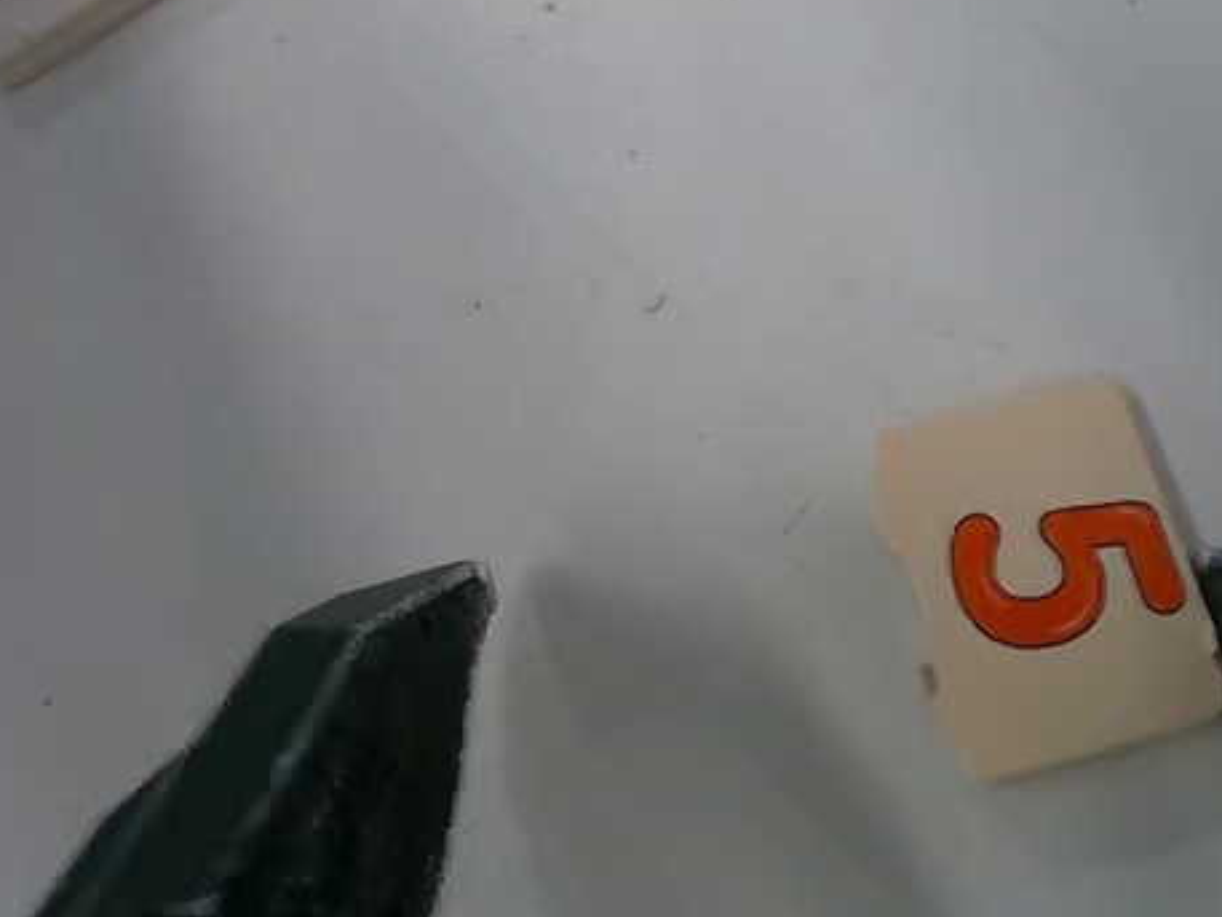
depth from camera for the loose tile located at 1052,578
Give it in metres.
~0.104 m
What's the actual width across the loose tile located at 1052,578 in metres?
~0.028 m
